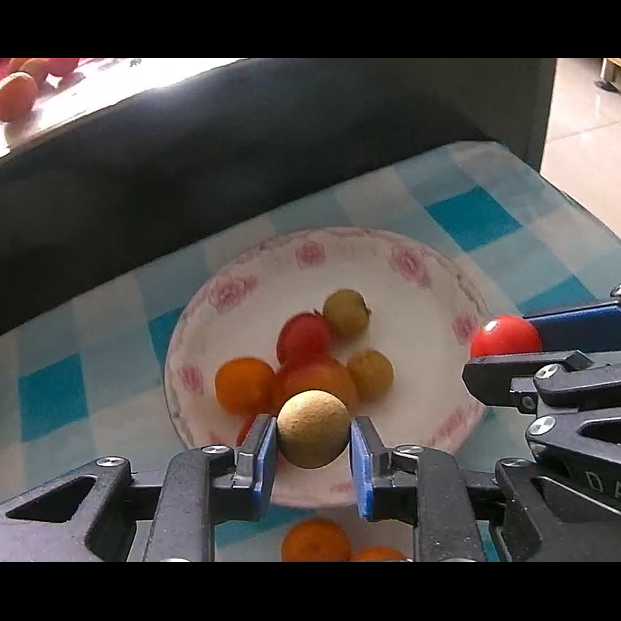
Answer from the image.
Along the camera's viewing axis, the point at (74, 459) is 0.27 metres out.
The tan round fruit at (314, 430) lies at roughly 0.15 metres from the camera.
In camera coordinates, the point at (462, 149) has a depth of 0.40 metres.
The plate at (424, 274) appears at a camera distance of 0.29 metres.
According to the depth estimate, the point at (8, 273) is 0.31 metres from the camera.
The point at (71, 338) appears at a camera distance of 0.33 metres.
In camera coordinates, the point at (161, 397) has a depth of 0.29 metres.
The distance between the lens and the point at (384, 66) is 0.32 metres.
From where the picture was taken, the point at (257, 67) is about 0.28 metres away.
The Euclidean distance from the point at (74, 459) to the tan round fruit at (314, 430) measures 0.20 metres.
